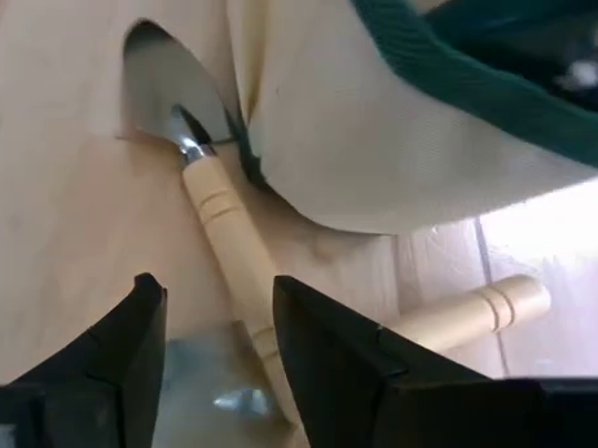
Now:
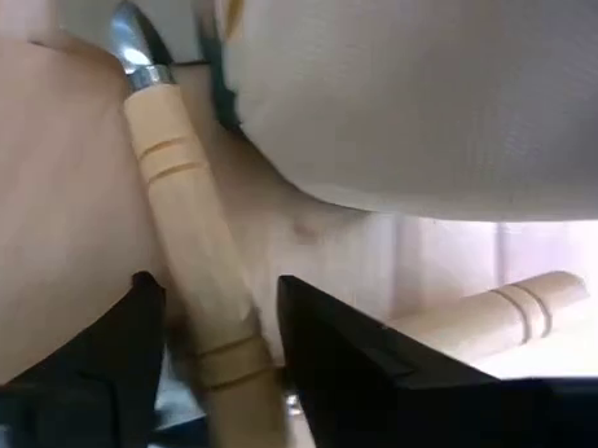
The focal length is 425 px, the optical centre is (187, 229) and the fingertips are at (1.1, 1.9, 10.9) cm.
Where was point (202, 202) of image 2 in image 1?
[244, 233]
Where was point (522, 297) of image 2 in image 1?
[492, 294]
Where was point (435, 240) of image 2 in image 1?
[427, 256]
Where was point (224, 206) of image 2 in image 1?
[261, 236]
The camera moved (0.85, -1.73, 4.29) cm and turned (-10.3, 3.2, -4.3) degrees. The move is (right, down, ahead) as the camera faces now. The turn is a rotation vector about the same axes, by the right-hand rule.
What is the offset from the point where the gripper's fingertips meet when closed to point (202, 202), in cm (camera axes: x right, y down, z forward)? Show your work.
Match in image 1: (244, 233)
Lens distortion: small
With the camera's turn undone = (244, 233) rotated by (10.3, -3.2, 4.3) degrees = (223, 160)
Shift in y = 160 - 202 = -42 px
Pixels from centre = 160 - 229 = -69 px
Depth = (focal length × move down - pixels from centre × move ahead) / shift = (425 × (-1.73) - (-69) × 4.29) / (-42) = (-735.25 - (-296.01)) / (-42) = -439.24 / (-42) = 10.5 cm
Right of the camera = (x - centre x) × depth / focal length = (202 - 187) × 10.5 / 425 = 0.4 cm
Down from the camera = (y - centre y) × depth / focal length = (202 - 229) × 10.5 / 425 = -0.7 cm
Offset = (right, down, depth) - fingertips = (0.4, -0.7, 10.5) - (1.1, 1.9, 10.9) = (-0.7, -2.6, -0.4) cm
If I closed now, would that point be between the fingertips? no
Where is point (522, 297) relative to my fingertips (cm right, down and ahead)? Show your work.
Match in image 1: (492, 294)
Lens distortion: small
With the camera's turn undone = (492, 294) rotated by (10.3, -3.2, 4.3) degrees = (451, 237)
Shift in x = 451 - 522 = -71 px
Pixels from centre = 451 - 187 = 264 px
Depth = (focal length × move right - pixels from centre × move ahead) / shift = (425 × 0.85 - 264 × 4.29) / (-71) = (361.25 - 1132.56) / (-71) = -771.31 / (-71) = 10.9 cm
Right of the camera = (x - centre x) × depth / focal length = (522 - 187) × 10.9 / 425 = 8.6 cm
Down from the camera = (y - centre y) × depth / focal length = (297 - 229) × 10.9 / 425 = 1.7 cm
Offset = (right, down, depth) - fingertips = (8.6, 1.7, 10.9) - (1.1, 1.9, 10.9) = (7.5, -0.2, 0.0) cm
If I closed now, would that point be between the fingertips? no
